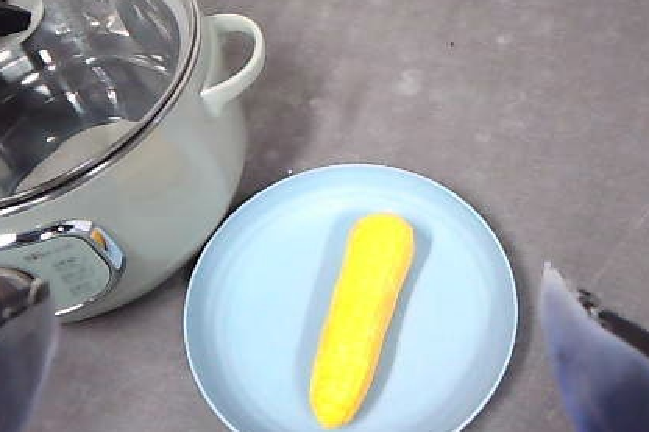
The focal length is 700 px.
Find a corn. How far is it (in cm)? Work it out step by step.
Pixel: (379, 244)
Endpoints: (322, 425), (391, 214)
Size in the image = sqrt((391 - 322)**2 + (425 - 214)**2) = 222 px
True size ~ 13.1 cm
Depth = focal length * true size / size in the image = 700 * 13.1 / 222 = 41.3 cm
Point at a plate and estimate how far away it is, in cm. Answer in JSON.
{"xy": [269, 267], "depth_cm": 46.5}
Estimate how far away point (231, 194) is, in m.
0.47
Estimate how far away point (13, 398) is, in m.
0.11
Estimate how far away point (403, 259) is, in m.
0.43
